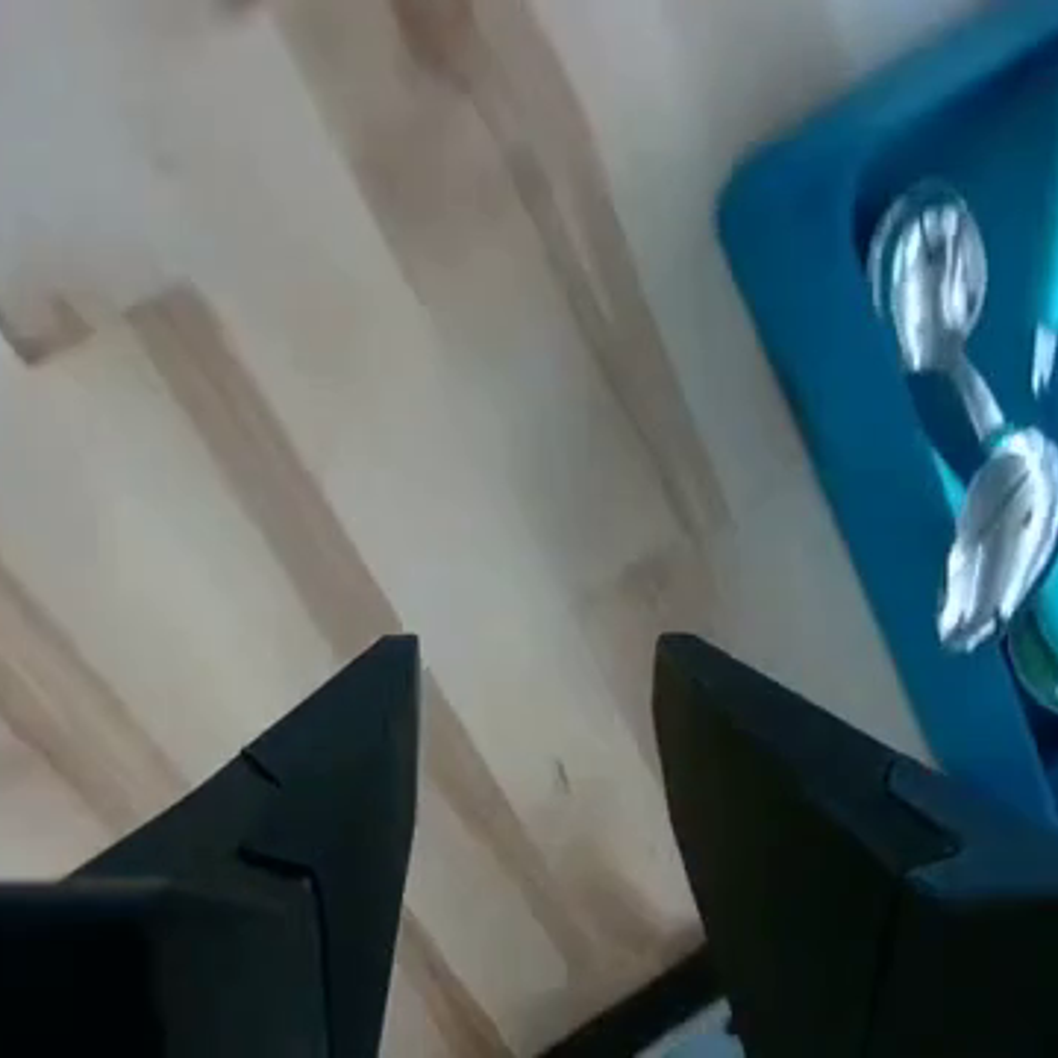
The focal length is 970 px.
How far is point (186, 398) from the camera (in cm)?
23.3
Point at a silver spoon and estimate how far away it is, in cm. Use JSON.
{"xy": [927, 263], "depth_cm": 25.3}
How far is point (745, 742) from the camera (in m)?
0.082
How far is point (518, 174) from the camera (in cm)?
23.9
